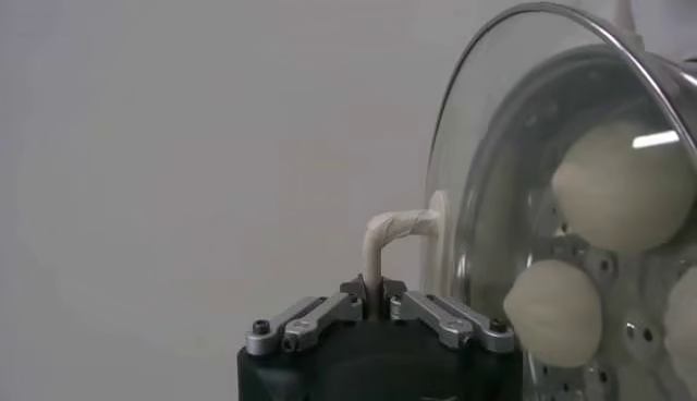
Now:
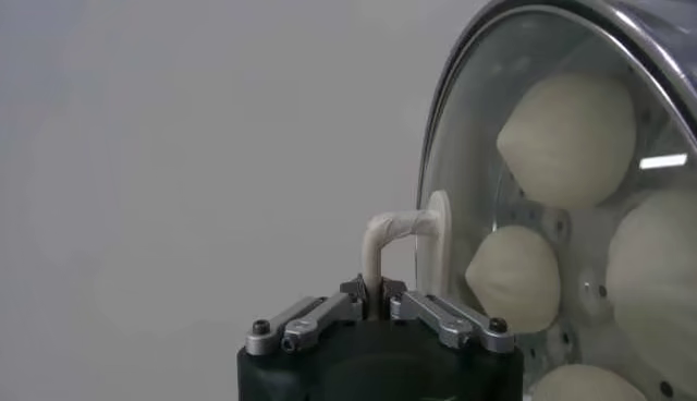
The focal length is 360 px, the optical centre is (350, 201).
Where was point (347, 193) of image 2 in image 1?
[380, 211]
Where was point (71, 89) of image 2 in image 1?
[129, 95]
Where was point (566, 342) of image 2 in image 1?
[604, 381]
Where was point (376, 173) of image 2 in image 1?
[409, 194]
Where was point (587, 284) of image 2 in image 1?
[631, 326]
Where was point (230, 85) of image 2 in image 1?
[276, 100]
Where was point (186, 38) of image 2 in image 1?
[239, 53]
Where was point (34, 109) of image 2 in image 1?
[95, 111]
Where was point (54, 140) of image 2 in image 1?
[110, 140]
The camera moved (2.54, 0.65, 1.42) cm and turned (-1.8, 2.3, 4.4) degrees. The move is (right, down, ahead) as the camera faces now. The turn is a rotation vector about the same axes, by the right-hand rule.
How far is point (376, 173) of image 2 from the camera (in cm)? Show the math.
Match in image 1: (409, 194)
Lens distortion: small
Without the rotation = (409, 194) rotated by (1.8, -2.3, -4.4) degrees = (393, 179)
Parallax in x = 393 − 376 = 17 px
Pixels from centre = 393 − 350 = 43 px
Depth = (focal length × move right − pixels from centre × move ahead) ÷ parallax = (360 × 2.54 − 43 × 1.42) ÷ 17 = (914.4 − 61.06) ÷ 17 = 853.34 ÷ 17 = 50.2 cm
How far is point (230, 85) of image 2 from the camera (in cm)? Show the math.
Match in image 1: (276, 100)
Lens distortion: small
Without the rotation = (276, 100) rotated by (1.8, -2.3, -4.4) degrees = (252, 93)
Parallax in x = 252 − 230 = 22 px
Pixels from centre = 252 − 350 = -98 px
Depth = (focal length × move right − pixels from centre × move ahead) ÷ parallax = (360 × 2.54 − (-98) × 1.42) ÷ 22 = (914.4 − (-139.16)) ÷ 22 = 1053.56 ÷ 22 = 47.9 cm
